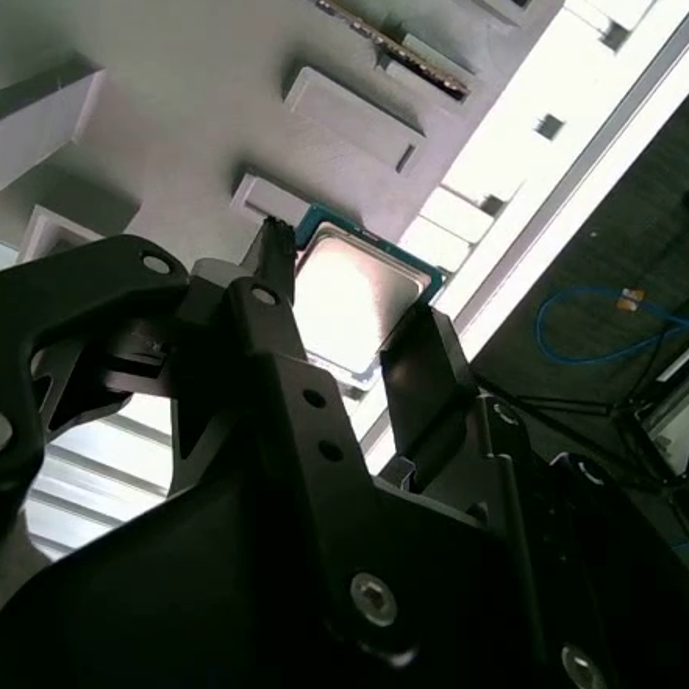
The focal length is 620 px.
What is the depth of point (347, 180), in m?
0.266
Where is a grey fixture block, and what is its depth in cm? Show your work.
Location: (314, 97)
Endpoints: (294, 83), (416, 157)
Size in the image = √((416 - 294)² + (157 - 83)²) = 143 px
True size ≈ 5.6 cm
Distance from the camera = focal length · true size / size in the image = 620 · 5.6 / 143 = 24.3 cm
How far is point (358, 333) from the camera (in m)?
0.161
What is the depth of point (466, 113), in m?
0.251
